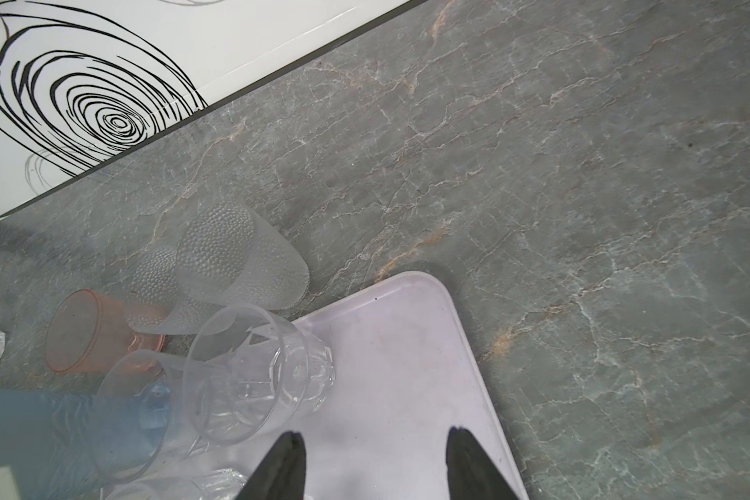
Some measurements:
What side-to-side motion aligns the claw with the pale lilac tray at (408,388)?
Right by 3.1 cm
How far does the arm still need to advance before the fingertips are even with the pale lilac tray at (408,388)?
Around 13.0 cm
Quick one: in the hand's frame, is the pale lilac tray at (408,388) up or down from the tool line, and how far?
Down by 12.0 cm
